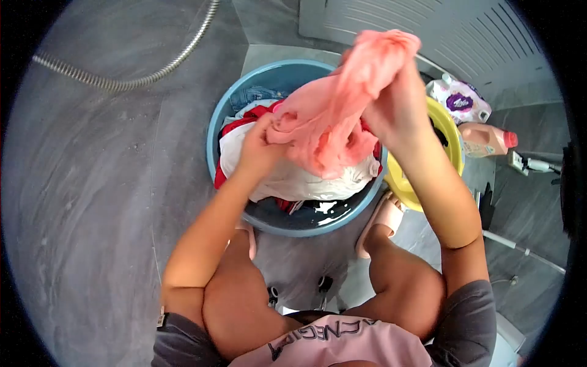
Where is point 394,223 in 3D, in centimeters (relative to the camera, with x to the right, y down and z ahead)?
(36.2, 11.0, 56.7)

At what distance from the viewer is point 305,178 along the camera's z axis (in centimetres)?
43.2

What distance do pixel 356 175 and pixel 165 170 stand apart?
411 millimetres

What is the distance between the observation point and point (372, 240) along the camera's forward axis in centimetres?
56.7

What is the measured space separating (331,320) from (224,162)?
397 millimetres

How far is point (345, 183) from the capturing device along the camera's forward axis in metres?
0.43

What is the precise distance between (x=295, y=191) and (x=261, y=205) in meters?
0.10

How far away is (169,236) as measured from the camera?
0.33 metres

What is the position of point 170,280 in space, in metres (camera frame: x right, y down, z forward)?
(-0.193, 0.145, 0.236)

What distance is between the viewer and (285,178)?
435 millimetres

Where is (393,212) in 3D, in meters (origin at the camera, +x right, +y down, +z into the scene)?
(0.354, 0.072, 0.570)

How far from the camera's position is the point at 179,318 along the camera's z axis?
0.587ft

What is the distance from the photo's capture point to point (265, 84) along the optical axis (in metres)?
0.42

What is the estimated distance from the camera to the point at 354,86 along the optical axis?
12.2 cm

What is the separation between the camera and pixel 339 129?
0.709ft
